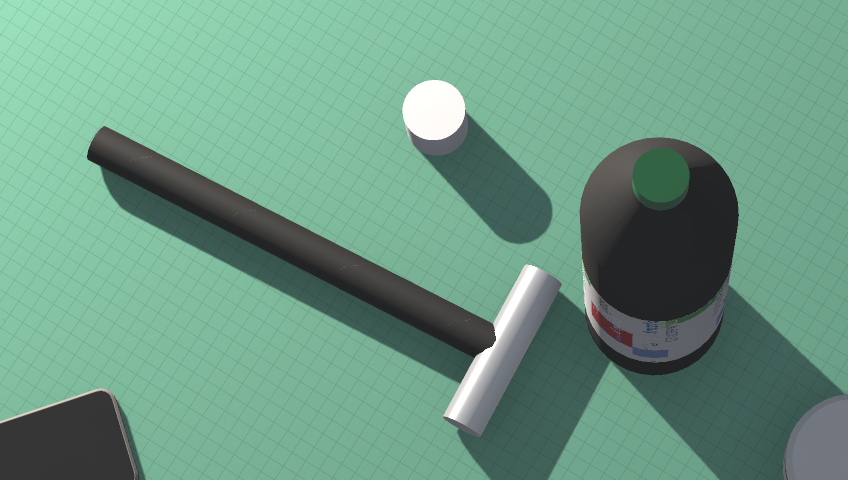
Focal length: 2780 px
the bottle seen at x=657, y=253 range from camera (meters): 1.5
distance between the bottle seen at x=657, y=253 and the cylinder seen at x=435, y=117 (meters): 0.3
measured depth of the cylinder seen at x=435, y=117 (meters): 1.8
